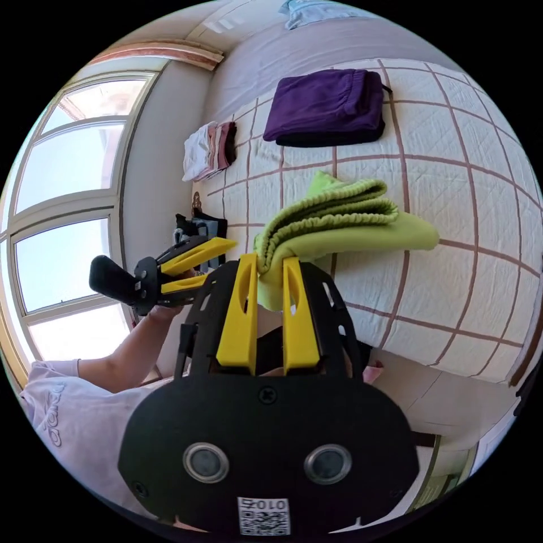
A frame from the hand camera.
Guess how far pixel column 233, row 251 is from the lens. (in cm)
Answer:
57.6 cm
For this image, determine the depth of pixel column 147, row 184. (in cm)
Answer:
60.2 cm
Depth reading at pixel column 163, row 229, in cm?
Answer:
73.2 cm
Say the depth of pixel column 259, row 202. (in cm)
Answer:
43.5 cm
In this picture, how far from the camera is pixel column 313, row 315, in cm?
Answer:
7.7 cm
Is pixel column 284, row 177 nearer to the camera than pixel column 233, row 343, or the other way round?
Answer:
Pixel column 233, row 343
